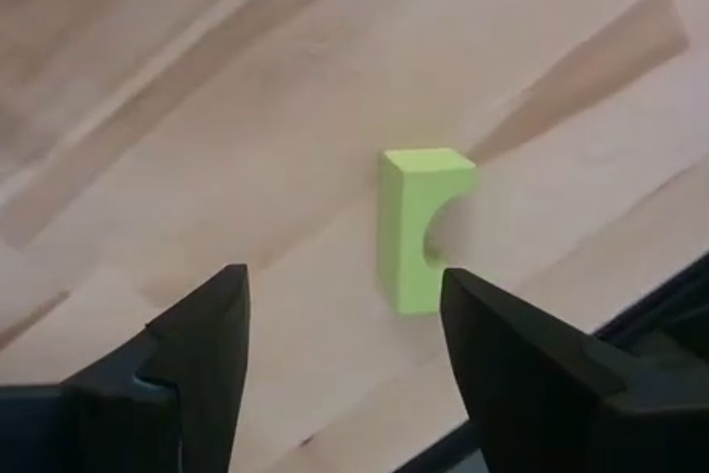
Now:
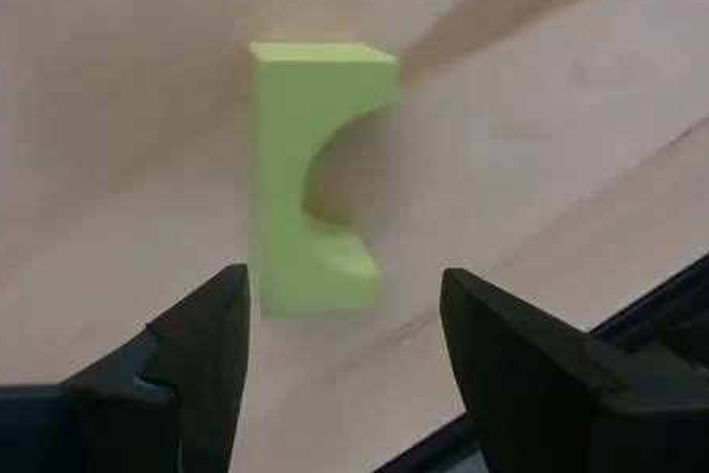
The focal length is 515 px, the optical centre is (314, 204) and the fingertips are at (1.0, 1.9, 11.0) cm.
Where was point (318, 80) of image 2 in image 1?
[434, 181]
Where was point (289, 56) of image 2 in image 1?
[416, 167]
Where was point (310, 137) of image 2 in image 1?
[430, 211]
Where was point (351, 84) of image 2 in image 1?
[452, 183]
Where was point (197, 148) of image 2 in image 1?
[347, 213]
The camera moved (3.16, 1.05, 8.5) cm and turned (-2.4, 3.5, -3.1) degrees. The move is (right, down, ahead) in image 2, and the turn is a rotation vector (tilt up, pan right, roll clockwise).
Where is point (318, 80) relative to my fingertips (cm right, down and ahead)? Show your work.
Same point in image 1: (434, 181)
Lens distortion: small
With the camera's turn undone = (434, 181) rotated by (2.4, -3.5, 3.1) degrees = (403, 165)
Parallax in x = 403 - 318 = 85 px
Pixels from centre = 403 - 314 = 89 px
Depth = (focal length · move right - pixels from centre · move ahead) / parallax = (515 · 3.16 - 89 · 8.5) / 85 = (1627.4 - 756.5) / 85 = 870.9 / 85 = 10.2 cm
Right of the camera = (x - centre x) · depth / focal length = (318 - 314) · 10.2 / 515 = 0.1 cm
Down from the camera = (y - centre y) · depth / focal length = (80 - 204) · 10.2 / 515 = -2.5 cm
From the fingertips = (right, down, depth) - fingertips = (0.1, -2.5, 10.2) - (1.0, 1.9, 11.0) = (-0.9, -4.4, -0.8) cm
Between the fingers? no
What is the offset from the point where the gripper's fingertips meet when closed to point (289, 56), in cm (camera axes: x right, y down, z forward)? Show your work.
Same point in image 1: (416, 167)
Lens distortion: small
With the camera's turn undone = (416, 167) rotated by (2.4, -3.5, 3.1) degrees = (386, 150)
Parallax in x = 386 - 289 = 97 px
Pixels from centre = 386 - 314 = 72 px
Depth = (focal length · move right - pixels from centre · move ahead) / parallax = (515 · 3.16 - 72 · 8.5) / 97 = (1627.4 - 612) / 97 = 1015.4 / 97 = 10.5 cm
Right of the camera = (x - centre x) · depth / focal length = (289 - 314) · 10.5 / 515 = -0.5 cm
Down from the camera = (y - centre y) · depth / focal length = (56 - 204) · 10.5 / 515 = -3.0 cm
From the fingertips = (right, down, depth) - fingertips = (-0.5, -3.0, 10.5) - (1.0, 1.9, 11.0) = (-1.5, -4.9, -0.5) cm
Between the fingers? no
